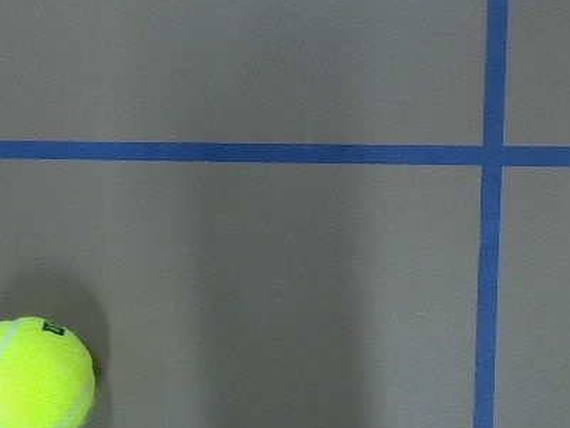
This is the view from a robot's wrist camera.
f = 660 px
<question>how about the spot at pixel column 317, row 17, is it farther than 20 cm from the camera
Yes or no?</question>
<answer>yes</answer>
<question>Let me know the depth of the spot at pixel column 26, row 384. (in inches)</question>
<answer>About 12.4 in from the camera.</answer>
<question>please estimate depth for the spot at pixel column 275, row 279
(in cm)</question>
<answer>Estimated at 34.9 cm.</answer>
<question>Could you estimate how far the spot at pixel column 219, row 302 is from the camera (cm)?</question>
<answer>That's 35.5 cm.</answer>
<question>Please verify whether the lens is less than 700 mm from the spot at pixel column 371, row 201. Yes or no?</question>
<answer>yes</answer>
